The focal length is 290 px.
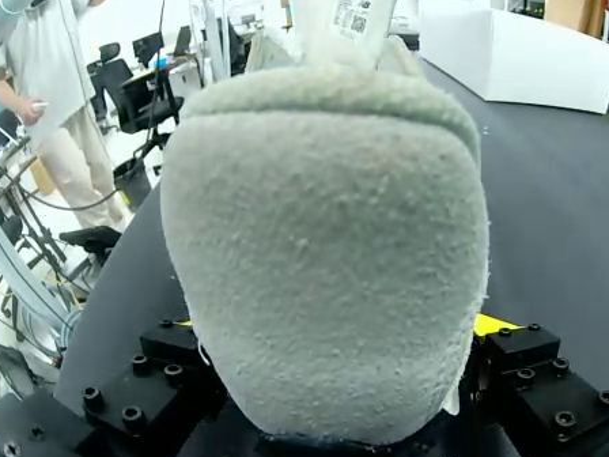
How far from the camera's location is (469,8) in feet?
0.940

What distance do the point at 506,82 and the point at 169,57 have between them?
1959 mm

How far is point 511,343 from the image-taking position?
0.195 feet

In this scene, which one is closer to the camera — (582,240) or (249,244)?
(249,244)

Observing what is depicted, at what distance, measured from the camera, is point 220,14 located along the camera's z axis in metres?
1.669

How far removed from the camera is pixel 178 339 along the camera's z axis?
77 mm

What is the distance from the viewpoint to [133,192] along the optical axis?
1532mm

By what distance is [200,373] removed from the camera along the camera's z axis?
0.072 meters

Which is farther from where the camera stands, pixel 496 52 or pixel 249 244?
pixel 496 52

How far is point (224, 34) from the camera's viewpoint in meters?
1.737

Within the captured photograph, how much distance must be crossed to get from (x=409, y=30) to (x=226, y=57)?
4.369 feet

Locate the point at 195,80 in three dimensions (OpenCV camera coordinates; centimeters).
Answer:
(-100.0, -123.7, 214.0)

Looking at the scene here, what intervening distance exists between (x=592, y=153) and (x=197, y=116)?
0.388 meters

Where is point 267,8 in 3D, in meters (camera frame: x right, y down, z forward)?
(-0.709, -3.197, 3.341)

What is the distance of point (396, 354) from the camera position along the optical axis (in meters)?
0.053

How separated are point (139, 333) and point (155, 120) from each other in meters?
2.106

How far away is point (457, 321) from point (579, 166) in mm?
290

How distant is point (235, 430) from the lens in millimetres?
99

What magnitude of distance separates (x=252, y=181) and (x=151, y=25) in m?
4.641

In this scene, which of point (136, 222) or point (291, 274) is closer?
point (291, 274)

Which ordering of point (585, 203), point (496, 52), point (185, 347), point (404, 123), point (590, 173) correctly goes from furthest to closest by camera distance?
point (496, 52) → point (590, 173) → point (585, 203) → point (185, 347) → point (404, 123)

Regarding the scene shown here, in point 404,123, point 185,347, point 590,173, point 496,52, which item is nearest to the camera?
point 404,123

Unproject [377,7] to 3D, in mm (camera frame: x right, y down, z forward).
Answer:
(32, -113, 112)
